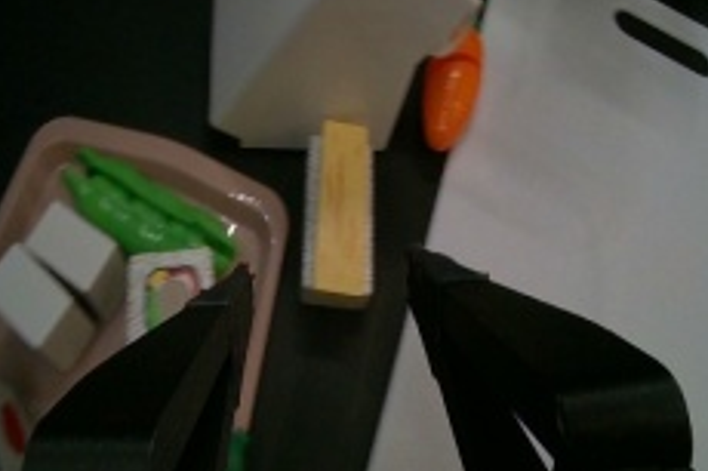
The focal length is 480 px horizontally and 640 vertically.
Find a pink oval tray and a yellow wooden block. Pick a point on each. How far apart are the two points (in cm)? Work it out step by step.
Pink oval tray: pixel (1, 204), depth ≈ 25.4 cm
Yellow wooden block: pixel (340, 210), depth ≈ 26.4 cm
Offset in the image plane ≈ 18.0 cm
Depth offset = 26.4 - 25.4 = 1.0 cm
Total distance = sqrt(offset in the image plane^2 + depth offset^2) = sqrt(18.0^2 + 1.0^2) = 18.0 cm
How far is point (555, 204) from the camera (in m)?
0.33
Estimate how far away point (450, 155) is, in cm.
32.6
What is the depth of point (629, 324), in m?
0.30
